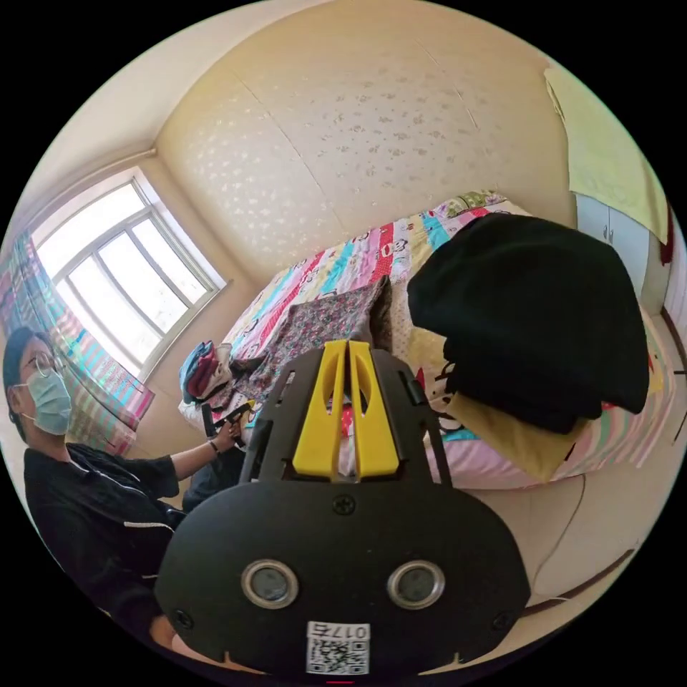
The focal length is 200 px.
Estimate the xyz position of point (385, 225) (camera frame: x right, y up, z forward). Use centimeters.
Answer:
(34.8, 106.4, 147.3)

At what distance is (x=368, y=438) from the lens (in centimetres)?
6.8

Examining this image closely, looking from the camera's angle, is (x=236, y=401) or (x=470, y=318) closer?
(x=470, y=318)

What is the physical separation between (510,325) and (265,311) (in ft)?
4.964

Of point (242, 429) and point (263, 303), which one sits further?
point (263, 303)

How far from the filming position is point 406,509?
0.043 m

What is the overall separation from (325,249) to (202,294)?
59.61 inches

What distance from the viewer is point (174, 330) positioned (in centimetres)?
157.1

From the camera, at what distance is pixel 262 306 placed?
5.149ft

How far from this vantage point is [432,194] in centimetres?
116.6

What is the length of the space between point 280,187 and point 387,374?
2025 mm

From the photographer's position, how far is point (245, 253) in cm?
200.3

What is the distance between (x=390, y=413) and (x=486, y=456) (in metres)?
0.373

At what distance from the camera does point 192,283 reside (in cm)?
183.3

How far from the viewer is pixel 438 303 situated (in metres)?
0.249

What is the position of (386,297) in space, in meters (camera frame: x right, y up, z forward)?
(0.169, 0.218, 0.776)

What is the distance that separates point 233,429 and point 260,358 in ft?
1.157

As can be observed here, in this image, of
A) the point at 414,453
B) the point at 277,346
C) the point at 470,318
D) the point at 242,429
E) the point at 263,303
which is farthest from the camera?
the point at 263,303

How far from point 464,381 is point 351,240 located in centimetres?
166.3

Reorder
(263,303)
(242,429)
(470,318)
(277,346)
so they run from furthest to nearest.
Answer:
(263,303) → (277,346) → (242,429) → (470,318)

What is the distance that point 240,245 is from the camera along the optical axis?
75.71 inches

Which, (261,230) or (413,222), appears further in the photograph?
(261,230)

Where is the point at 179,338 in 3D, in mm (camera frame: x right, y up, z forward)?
(-1550, 128, 1512)
